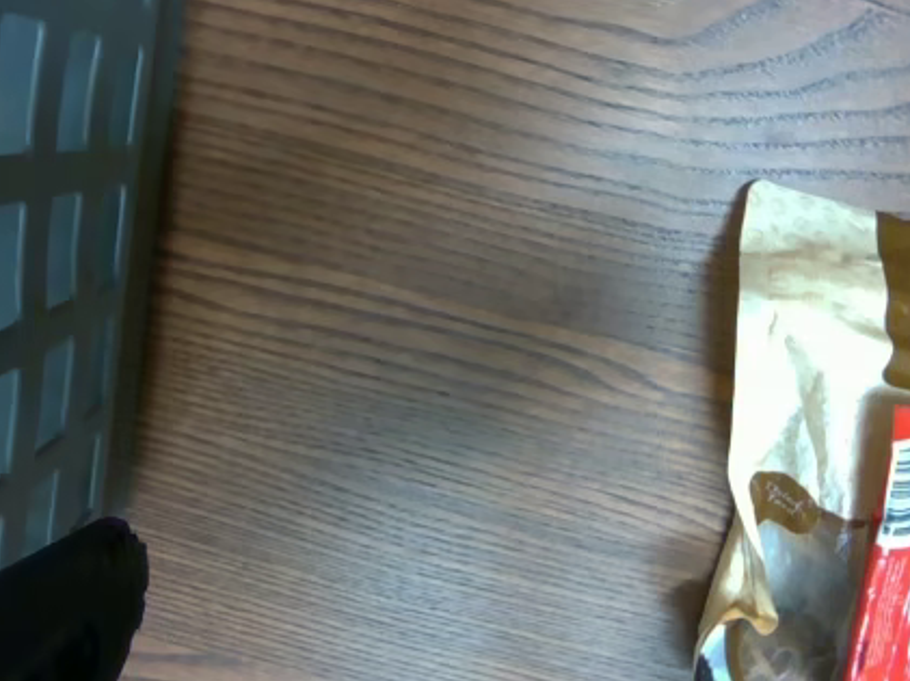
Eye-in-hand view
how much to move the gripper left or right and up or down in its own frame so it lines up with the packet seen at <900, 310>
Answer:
11.7 centimetres to the right, 2.2 centimetres down
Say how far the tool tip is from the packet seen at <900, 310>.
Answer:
17.2 centimetres
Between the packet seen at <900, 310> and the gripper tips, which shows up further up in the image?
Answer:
the packet seen at <900, 310>
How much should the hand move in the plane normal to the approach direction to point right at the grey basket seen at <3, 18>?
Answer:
9.5 centimetres to the left, 6.5 centimetres up
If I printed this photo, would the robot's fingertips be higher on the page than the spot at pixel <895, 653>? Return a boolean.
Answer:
true
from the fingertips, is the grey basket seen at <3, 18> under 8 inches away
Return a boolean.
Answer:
true
